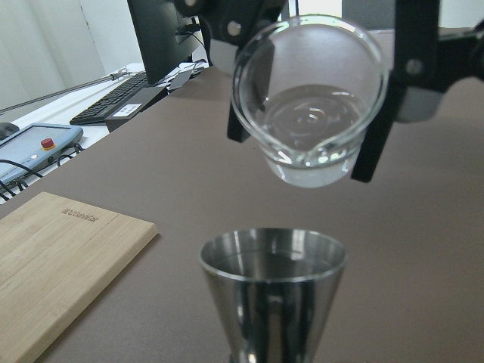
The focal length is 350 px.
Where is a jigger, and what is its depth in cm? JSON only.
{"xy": [284, 321], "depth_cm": 9.7}
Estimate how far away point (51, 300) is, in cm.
37.1
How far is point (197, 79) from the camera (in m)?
0.984
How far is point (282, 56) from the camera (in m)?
0.124
